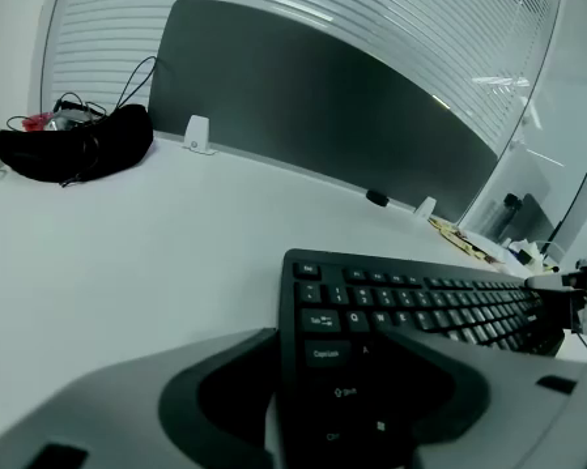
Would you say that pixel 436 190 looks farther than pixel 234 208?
Yes

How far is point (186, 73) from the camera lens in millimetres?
258

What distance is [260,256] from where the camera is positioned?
17.0 centimetres

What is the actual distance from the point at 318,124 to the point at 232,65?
0.575 feet

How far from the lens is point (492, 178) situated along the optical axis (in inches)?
15.95

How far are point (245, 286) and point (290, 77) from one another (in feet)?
1.06

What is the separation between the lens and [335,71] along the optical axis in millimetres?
266

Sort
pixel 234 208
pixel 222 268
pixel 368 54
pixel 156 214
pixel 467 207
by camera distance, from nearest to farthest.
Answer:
pixel 222 268 < pixel 156 214 < pixel 234 208 < pixel 368 54 < pixel 467 207

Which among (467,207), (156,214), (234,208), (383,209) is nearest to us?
(156,214)

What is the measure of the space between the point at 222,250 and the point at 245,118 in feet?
0.85

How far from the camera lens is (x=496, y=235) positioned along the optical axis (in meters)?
0.48

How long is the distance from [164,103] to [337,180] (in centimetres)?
35.5

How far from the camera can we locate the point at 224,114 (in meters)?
0.30

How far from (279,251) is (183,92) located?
0.32 meters

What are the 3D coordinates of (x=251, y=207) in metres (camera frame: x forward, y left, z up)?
(0.230, 0.049, 0.032)

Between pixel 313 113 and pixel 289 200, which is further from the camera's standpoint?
pixel 313 113

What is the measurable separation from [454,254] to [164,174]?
0.51 meters

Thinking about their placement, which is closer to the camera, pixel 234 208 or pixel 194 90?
pixel 234 208

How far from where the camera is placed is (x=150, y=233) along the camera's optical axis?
15.2cm

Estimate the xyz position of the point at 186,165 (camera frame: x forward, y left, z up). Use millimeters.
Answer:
(266, 156, 98)

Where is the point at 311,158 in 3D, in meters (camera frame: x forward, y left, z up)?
(0.361, -0.032, 0.145)

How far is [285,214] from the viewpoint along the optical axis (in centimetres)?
23.9

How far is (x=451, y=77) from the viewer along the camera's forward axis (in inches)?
10.84
